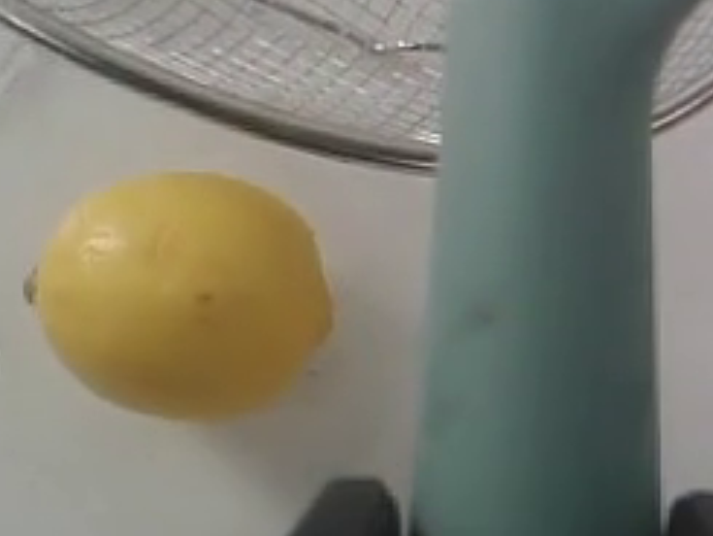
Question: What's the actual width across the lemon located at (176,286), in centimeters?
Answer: 6.9 centimeters

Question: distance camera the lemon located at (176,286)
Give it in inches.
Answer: 12.5 inches

